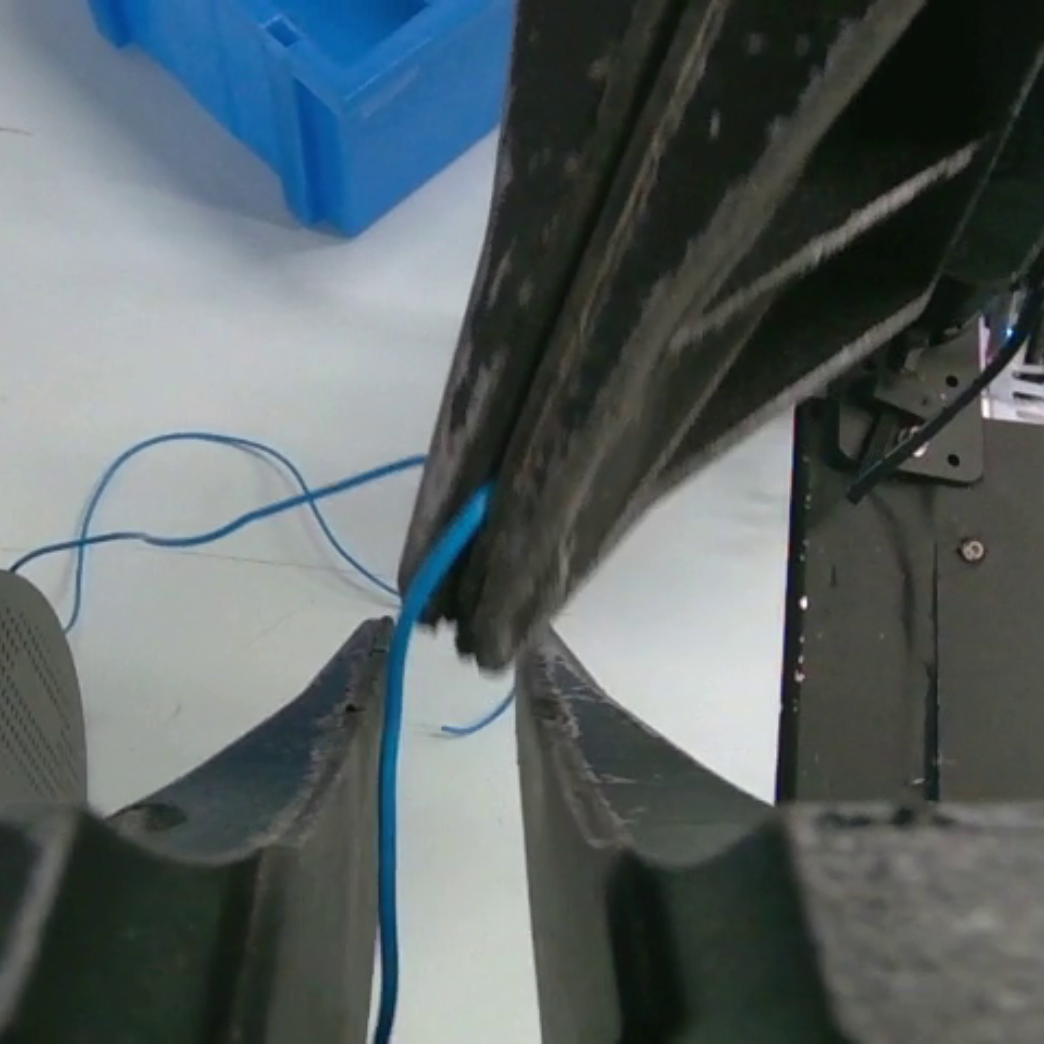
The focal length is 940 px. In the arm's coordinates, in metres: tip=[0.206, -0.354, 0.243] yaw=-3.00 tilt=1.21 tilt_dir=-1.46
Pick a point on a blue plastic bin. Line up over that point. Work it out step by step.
Blue plastic bin: at (353, 85)
Going straight down, the gripper lands at: (455, 642)
Offset right in the image ≈ -0.030 m
Offset up in the image ≈ 0.224 m
Image right, in the arm's axes = (cos(yaw), sin(yaw)) = (cos(-3.00), sin(-3.00)) = (-0.990, -0.141)
Image up, in the arm's axes = (-sin(yaw), cos(yaw)) = (0.141, -0.990)
Move = offset right * image right + offset up * image up = -0.030 * (-0.990, -0.141) + 0.224 * (0.141, -0.990) = (0.061, -0.218) m
New position = tip + move = (0.206, -0.354) + (0.061, -0.218) = (0.267, -0.572) m
Length of the move = sqrt(0.061^2 + (-0.218)^2) = 0.226 m
Already lined up (within 0.02 m)? 0.226 >= 0.02, so no
